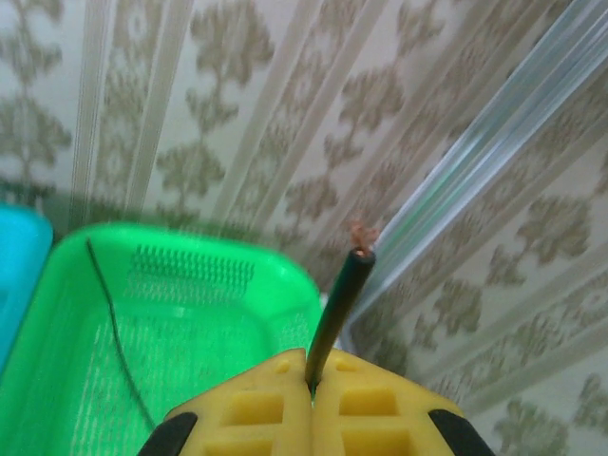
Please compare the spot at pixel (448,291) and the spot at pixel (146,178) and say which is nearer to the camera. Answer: The spot at pixel (146,178)
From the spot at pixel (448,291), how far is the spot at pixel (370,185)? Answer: 15.7 centimetres
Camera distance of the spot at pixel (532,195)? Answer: 37.0 centimetres
